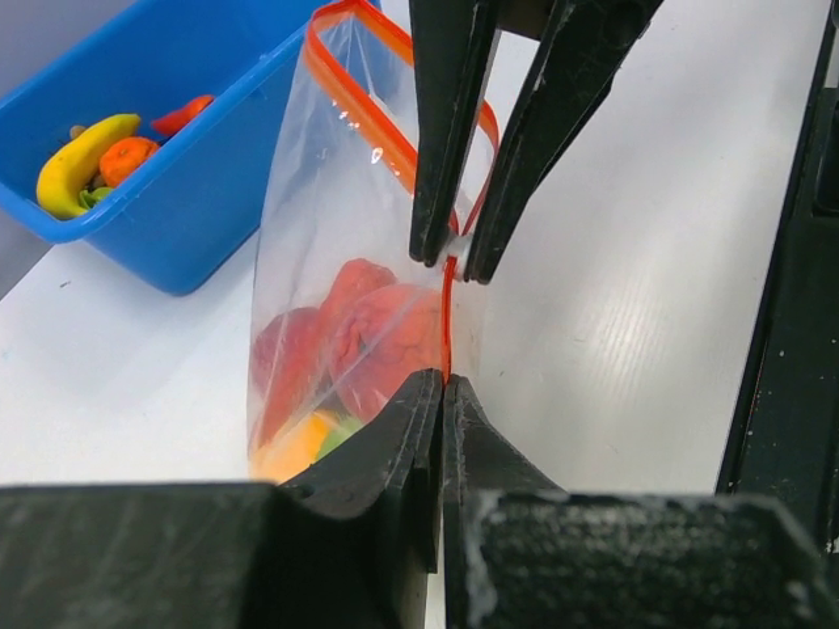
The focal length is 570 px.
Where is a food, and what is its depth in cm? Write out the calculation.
Location: (129, 150)
Edges: (102, 177), (146, 137)
Apparent size = √((146 − 102)² + (177 − 137)²) = 59 px
Physical size ≈ 6.0 cm
Distance = focal length × physical size ÷ apparent size = 570 × 6.0 ÷ 59 = 58.0 cm
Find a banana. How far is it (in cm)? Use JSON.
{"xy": [71, 169], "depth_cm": 57.2}
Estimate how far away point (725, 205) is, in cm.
41.8
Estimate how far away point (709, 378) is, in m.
0.35
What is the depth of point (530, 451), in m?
0.35
